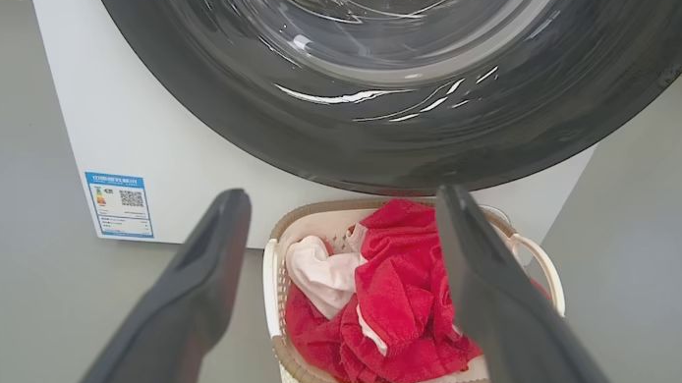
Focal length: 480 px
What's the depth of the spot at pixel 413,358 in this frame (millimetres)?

496 mm.

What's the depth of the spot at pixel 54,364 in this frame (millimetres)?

510 mm.

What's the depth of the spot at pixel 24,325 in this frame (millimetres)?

532 mm.

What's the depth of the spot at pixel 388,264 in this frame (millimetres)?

524 mm.

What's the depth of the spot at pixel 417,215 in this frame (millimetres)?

571 mm.

